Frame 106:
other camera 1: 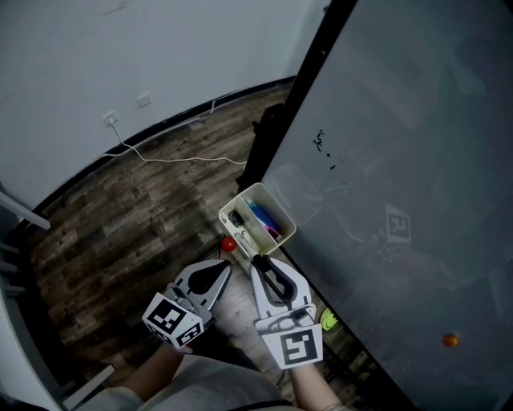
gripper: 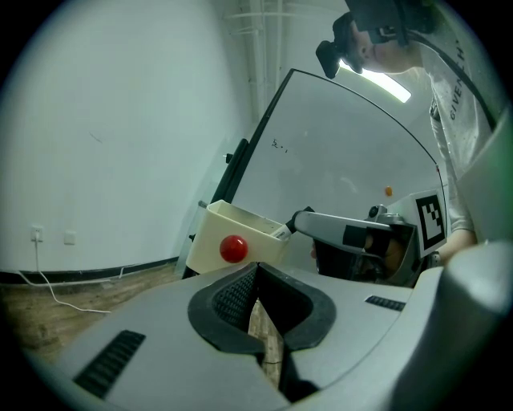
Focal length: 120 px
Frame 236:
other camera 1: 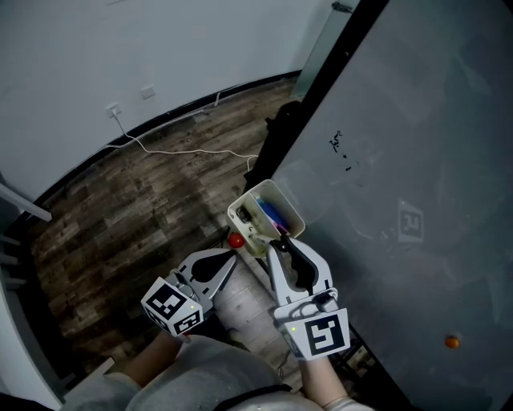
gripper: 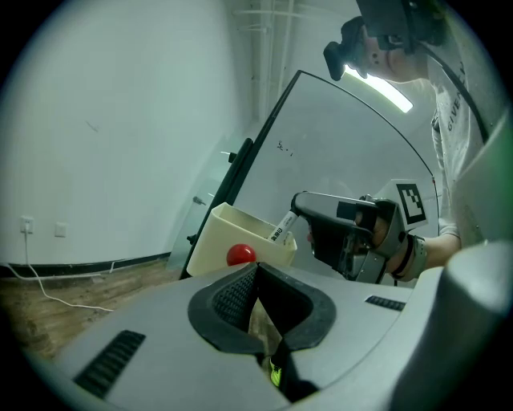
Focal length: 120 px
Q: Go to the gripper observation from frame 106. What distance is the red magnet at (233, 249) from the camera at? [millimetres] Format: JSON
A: {"estimate_mm": 122}
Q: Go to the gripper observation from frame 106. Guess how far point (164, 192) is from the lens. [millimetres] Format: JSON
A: {"estimate_mm": 1188}
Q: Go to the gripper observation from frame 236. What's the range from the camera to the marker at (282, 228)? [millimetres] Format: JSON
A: {"estimate_mm": 163}
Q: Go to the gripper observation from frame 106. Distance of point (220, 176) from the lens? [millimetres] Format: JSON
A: {"estimate_mm": 2084}
